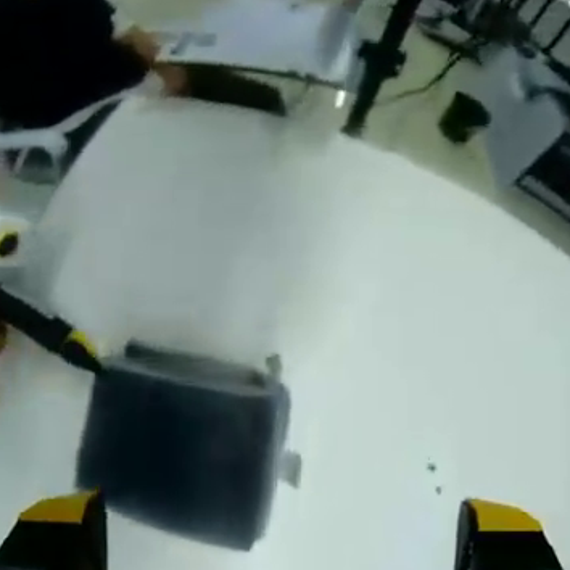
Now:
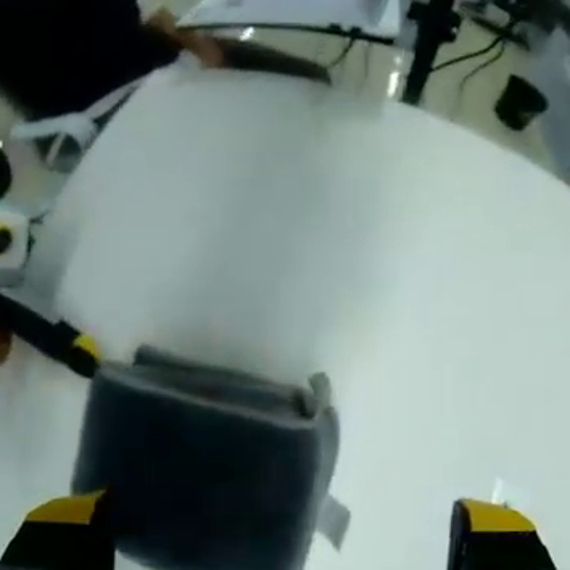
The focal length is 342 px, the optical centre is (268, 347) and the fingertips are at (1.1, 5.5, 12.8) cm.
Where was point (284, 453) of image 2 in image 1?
[248, 416]
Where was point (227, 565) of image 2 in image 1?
[204, 514]
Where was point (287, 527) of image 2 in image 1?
[253, 476]
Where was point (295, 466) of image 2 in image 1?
[257, 426]
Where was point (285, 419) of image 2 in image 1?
[248, 390]
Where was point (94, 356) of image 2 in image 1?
[87, 349]
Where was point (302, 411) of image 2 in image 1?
[260, 384]
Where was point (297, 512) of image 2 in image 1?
[260, 464]
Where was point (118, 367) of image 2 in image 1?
[115, 357]
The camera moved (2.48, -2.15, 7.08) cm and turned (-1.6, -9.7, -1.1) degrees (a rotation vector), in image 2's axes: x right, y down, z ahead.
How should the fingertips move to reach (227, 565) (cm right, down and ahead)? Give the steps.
In image 1: (204, 514)
Lens distortion: too large to triangulate
Depth ≈ 19.5 cm
Right of the camera ≈ -2.7 cm
Down from the camera ≈ 14.7 cm
From the fingertips = (right, down, depth) - fingertips = (-2.7, 14.7, 19.5) - (1.1, 5.5, 12.8) = (-3.8, 9.2, 6.7) cm
Between the fingers? no
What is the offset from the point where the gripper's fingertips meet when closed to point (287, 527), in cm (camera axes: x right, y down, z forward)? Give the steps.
In image 1: (253, 476)
Lens distortion: too large to triangulate
Depth ≈ 19.8 cm
Right of the camera ≈ 1.2 cm
Down from the camera ≈ 11.6 cm
From the fingertips = (right, down, depth) - fingertips = (1.2, 11.6, 19.8) - (1.1, 5.5, 12.8) = (0.1, 6.1, 7.0) cm
Between the fingers? no
